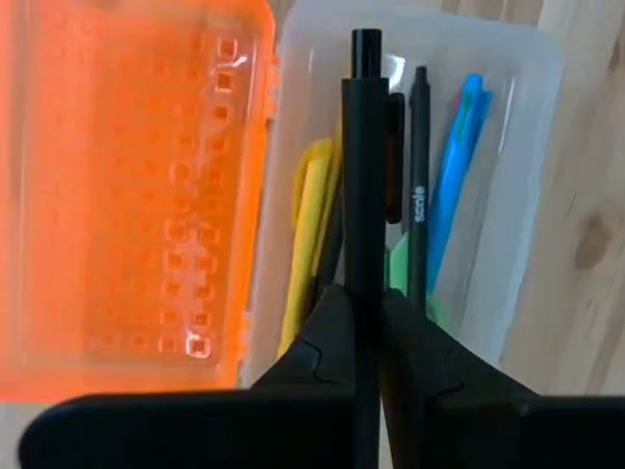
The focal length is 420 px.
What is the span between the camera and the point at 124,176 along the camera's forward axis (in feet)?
0.78

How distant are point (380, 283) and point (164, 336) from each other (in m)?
0.19

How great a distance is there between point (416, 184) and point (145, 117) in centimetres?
15.0

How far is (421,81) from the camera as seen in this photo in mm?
220

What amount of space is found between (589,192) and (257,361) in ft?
0.69

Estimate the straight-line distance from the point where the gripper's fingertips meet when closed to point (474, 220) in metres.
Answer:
0.15

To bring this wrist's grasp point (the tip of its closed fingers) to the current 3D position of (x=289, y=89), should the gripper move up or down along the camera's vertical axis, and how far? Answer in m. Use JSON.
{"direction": "up", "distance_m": 0.094}

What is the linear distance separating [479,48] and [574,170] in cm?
8.8

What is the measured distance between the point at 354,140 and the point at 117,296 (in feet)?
0.67

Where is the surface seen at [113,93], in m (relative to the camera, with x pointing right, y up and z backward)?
(-0.106, 0.076, -0.231)

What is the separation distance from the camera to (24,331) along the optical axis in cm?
23.5

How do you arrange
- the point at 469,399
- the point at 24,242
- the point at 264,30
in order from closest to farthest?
the point at 469,399
the point at 264,30
the point at 24,242

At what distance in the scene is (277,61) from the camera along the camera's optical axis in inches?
8.11

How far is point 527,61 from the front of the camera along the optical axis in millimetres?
225

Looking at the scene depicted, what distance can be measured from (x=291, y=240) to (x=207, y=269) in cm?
5.2

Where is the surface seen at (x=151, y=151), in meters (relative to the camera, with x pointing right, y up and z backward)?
(-0.088, 0.046, -0.237)

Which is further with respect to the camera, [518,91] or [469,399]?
[518,91]

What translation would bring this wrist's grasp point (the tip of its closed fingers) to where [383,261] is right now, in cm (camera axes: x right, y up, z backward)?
(0.1, 1.4, 1.0)

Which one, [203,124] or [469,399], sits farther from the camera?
[203,124]

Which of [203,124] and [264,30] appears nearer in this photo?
[264,30]

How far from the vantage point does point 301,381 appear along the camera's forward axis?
62 mm

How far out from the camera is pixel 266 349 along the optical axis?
233 mm

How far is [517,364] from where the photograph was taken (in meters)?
0.25

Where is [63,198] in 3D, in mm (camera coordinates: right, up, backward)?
(-136, 20, -237)

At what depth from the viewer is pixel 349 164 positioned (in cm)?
9.5

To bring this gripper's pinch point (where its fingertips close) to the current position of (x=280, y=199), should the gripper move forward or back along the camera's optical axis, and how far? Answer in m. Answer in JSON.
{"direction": "forward", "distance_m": 0.117}

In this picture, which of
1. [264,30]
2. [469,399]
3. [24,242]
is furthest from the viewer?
[24,242]
